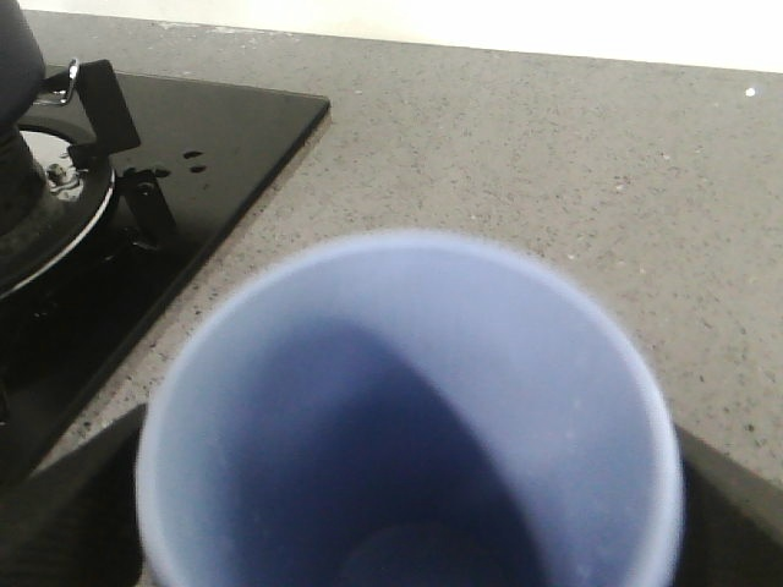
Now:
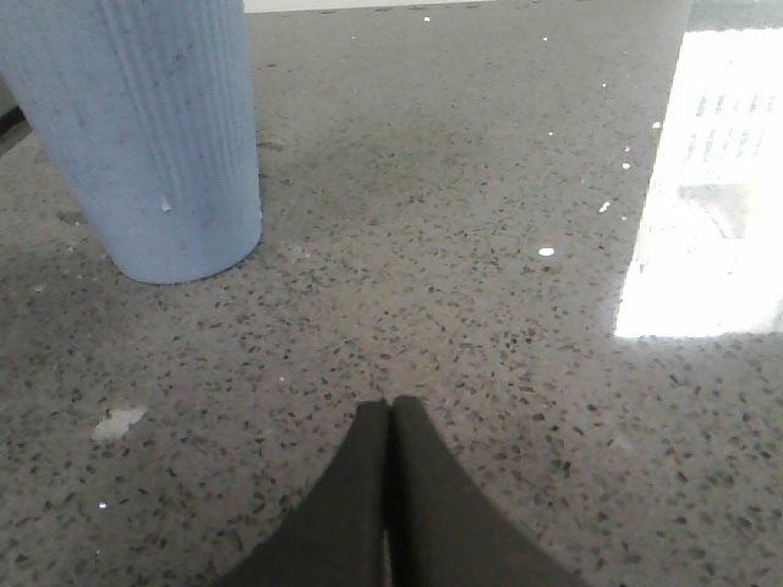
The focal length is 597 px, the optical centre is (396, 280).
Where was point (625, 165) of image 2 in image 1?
out of view
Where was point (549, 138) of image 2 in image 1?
out of view
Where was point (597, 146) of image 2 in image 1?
out of view
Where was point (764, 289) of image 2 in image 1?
out of view
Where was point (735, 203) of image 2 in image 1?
out of view
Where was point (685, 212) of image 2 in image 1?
out of view
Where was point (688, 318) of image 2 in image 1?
out of view
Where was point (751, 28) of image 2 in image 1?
out of view
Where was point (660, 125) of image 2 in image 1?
out of view
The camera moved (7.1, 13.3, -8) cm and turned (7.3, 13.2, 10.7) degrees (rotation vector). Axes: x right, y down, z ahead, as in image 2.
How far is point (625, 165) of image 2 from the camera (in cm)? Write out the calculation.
Same point in image 1: out of view, so can't triangulate
Estimated depth ≈ 27.4 cm
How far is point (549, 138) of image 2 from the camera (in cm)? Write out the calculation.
Same point in image 1: out of view, so can't triangulate
Estimated depth ≈ 30.1 cm
